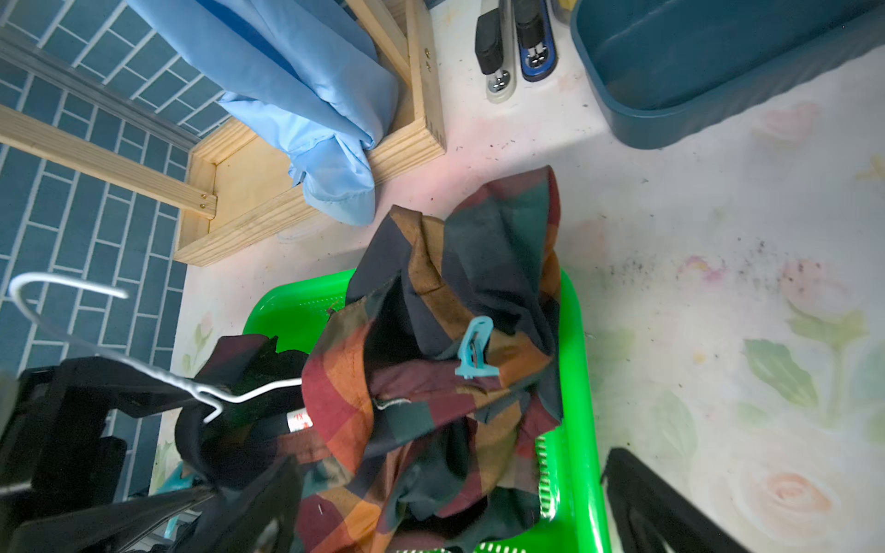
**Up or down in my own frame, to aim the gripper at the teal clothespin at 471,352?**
down

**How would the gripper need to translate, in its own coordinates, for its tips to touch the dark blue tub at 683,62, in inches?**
right by 8.8 / up by 5.3 / forward by 11.7

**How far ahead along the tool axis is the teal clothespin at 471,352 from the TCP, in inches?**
3.1

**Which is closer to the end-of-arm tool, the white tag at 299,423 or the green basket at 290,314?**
white tag

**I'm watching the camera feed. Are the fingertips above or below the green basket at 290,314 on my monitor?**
below

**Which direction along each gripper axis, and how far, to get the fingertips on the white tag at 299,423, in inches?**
left by 3.9 / down by 3.1 / forward by 3.3

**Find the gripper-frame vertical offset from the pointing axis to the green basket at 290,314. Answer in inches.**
down by 4.2

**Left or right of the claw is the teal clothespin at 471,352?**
right

